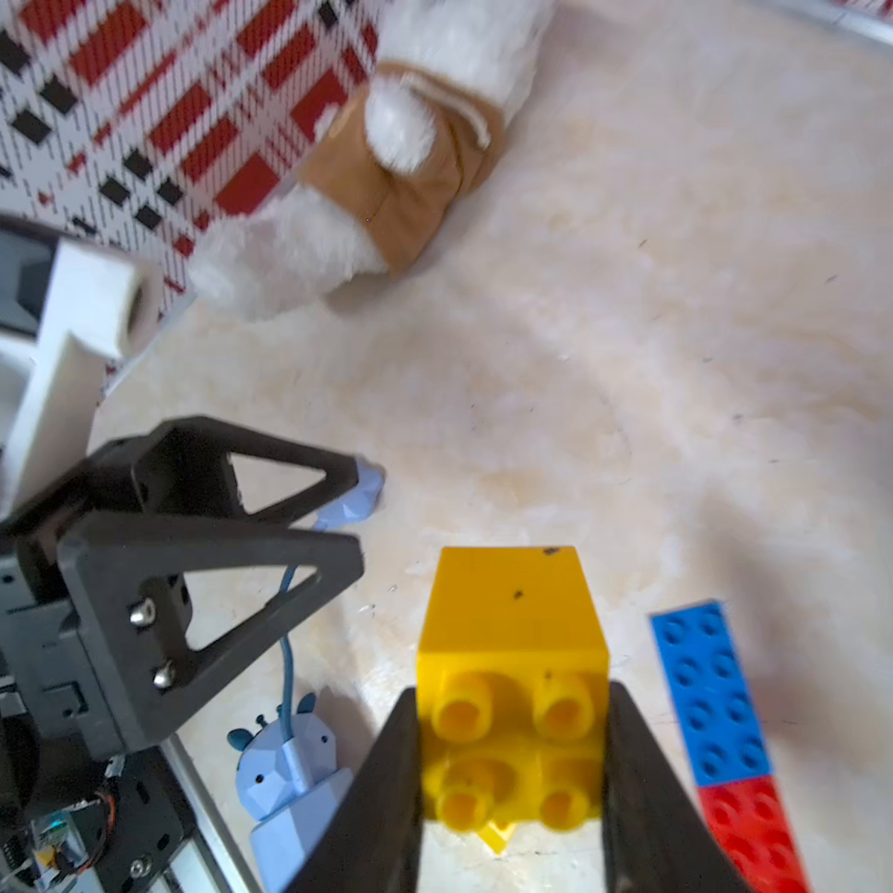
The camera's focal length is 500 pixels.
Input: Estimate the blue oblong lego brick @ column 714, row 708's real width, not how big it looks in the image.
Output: about 1.2 inches
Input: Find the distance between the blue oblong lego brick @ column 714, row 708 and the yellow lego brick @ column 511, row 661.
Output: about 6.7 inches
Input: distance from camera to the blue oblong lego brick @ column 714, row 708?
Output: about 8.1 inches
